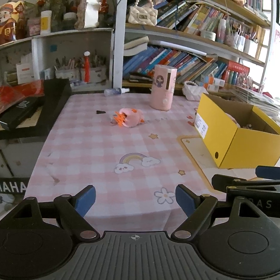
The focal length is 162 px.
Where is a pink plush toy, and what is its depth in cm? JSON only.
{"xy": [130, 117], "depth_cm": 43.7}
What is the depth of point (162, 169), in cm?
34.1
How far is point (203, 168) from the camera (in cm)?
35.2
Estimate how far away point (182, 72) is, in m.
0.776
